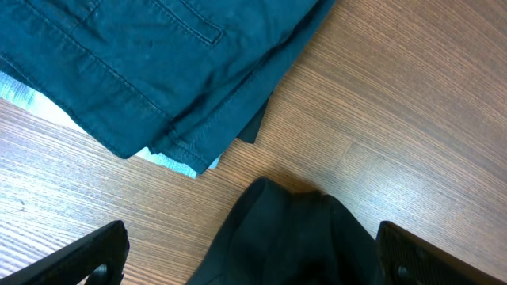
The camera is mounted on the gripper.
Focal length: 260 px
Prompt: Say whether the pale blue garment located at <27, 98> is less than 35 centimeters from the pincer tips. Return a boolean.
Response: true

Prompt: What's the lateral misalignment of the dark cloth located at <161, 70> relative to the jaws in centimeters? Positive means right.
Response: -5.8

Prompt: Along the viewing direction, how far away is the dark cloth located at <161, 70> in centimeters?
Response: 16.1

